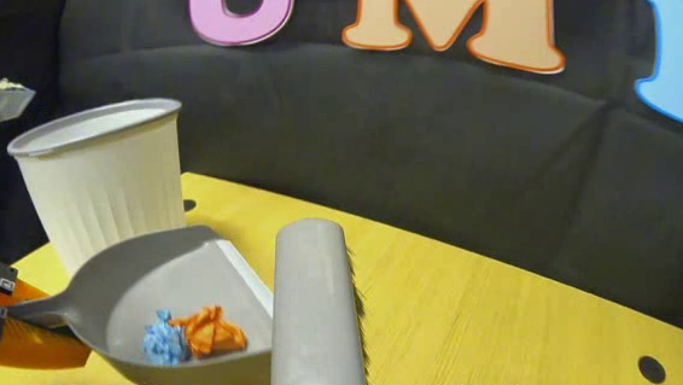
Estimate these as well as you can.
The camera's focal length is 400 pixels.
Please report the distance between the lens and pixel 380,248. Answer in a sentence.
Pixel 380,248 sits about 0.599 m away.

Depth estimate for pixel 362,204, please. Answer in a sentence.
The depth is 0.699 m.

Is pixel 620,360 located more distant from the camera compared to pixel 515,225?
No

depth of pixel 435,339
Tell me briefly.
0.410 m, roughly.

How far from the camera would you say pixel 441,263 is? Answer in a sentence.
It's about 0.568 m away.

Could you estimate how far pixel 483,345 is from the camera? Tell me briefly.
0.402 m or so.

What distance is there between pixel 380,248 and pixel 441,263? Tell me briefly.
Around 0.099 m, point to point.

